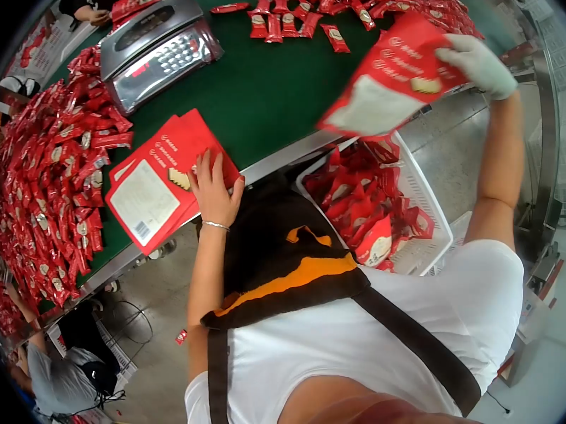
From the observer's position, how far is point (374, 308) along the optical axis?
187mm

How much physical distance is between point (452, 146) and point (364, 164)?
3.139ft

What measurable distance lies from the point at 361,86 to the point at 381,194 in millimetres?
817

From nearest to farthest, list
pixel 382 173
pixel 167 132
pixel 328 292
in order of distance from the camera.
1. pixel 328 292
2. pixel 167 132
3. pixel 382 173

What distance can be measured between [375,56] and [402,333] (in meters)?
0.338

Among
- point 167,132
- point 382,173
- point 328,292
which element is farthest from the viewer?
point 382,173

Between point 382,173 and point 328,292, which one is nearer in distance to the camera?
point 328,292

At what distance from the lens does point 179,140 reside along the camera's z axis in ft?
1.501

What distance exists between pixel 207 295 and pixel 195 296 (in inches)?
1.01

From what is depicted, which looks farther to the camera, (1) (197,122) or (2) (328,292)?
(1) (197,122)

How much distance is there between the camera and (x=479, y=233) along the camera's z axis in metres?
0.197

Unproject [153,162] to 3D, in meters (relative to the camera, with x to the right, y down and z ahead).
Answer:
(-0.321, -0.121, 0.458)

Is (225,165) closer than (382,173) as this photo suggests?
Yes

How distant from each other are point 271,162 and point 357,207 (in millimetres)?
393

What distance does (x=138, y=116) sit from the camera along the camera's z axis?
1.564 ft

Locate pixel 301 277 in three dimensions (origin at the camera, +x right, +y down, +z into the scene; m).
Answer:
(0.023, 0.084, 0.268)

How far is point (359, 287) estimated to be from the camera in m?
0.216

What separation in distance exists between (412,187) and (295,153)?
0.671 meters

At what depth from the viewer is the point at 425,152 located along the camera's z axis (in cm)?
119.1

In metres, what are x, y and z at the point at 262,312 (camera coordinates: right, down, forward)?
(-0.026, 0.119, 0.240)

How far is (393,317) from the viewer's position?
0.168m

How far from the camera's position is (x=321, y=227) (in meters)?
0.543

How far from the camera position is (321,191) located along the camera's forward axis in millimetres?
776
